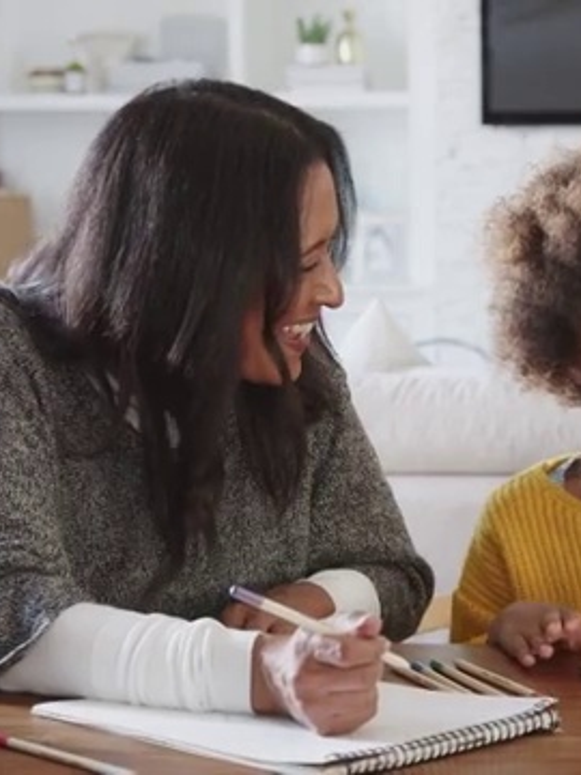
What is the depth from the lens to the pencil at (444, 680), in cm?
140.2
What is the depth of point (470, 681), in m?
1.397
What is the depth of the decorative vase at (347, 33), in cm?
609.8
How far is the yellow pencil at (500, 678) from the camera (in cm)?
140.2
